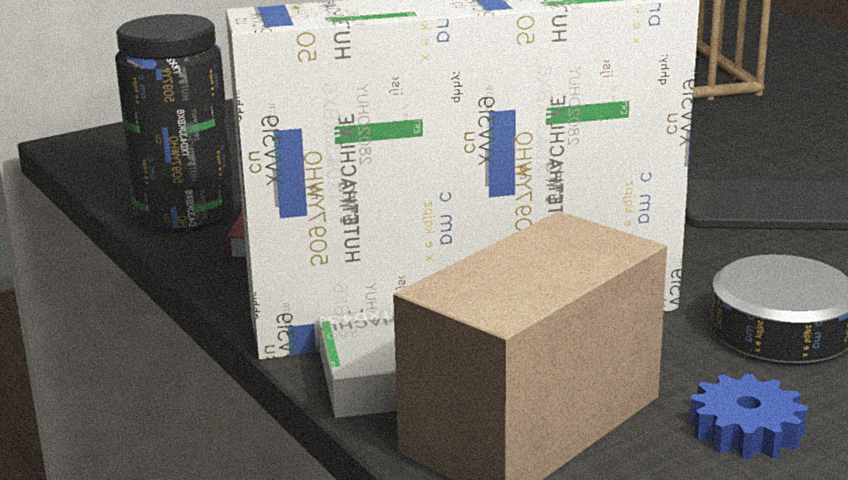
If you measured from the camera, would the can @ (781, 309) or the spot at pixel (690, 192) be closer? the can @ (781, 309)
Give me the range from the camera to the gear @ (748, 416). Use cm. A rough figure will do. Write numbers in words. sixty-nine centimetres
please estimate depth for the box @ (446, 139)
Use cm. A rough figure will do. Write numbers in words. seventy-five centimetres
